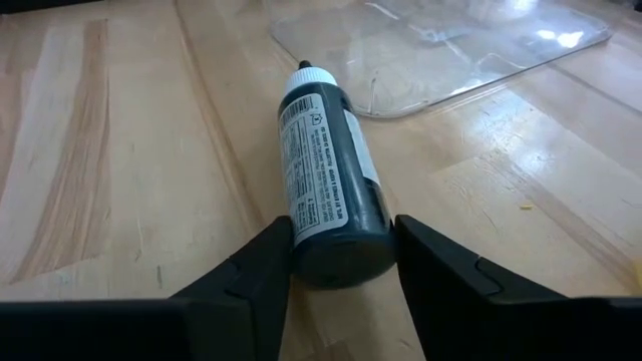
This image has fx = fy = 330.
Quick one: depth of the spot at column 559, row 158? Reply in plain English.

Looks like 154 mm.

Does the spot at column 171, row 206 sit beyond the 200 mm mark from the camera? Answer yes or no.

no

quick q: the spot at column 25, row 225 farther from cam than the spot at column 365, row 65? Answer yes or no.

no

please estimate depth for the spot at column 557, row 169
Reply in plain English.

That's 149 mm.

